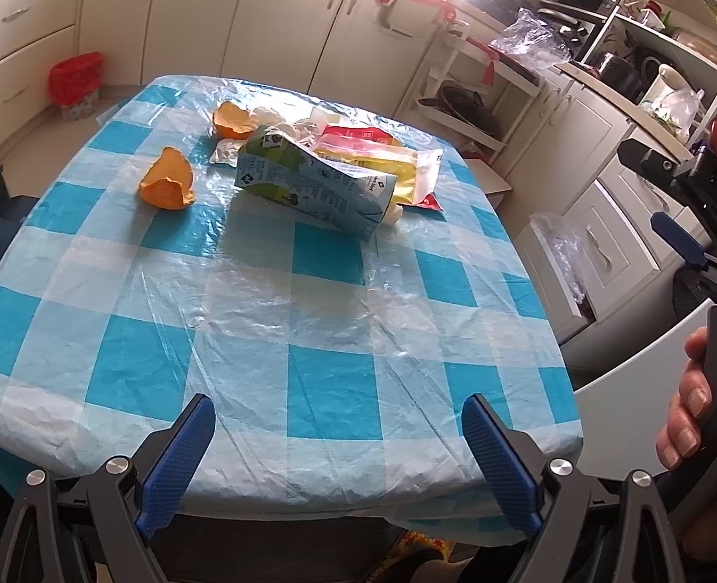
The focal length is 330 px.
- lens-to-tabletop near (253, 312) distance: 19.5 centimetres
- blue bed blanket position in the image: Blue bed blanket not found
- viewer distance to the surface at (274, 158): 23.4 centimetres
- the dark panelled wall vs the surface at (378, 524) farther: Can't see any dark panelled wall
- farther object (the surface at (384, 162) | the surface at (493, 341)): The surface at (384, 162)
- the yellow packet camera distance: 30.4 centimetres
- blue-and-green drink carton pixel: (312, 188)
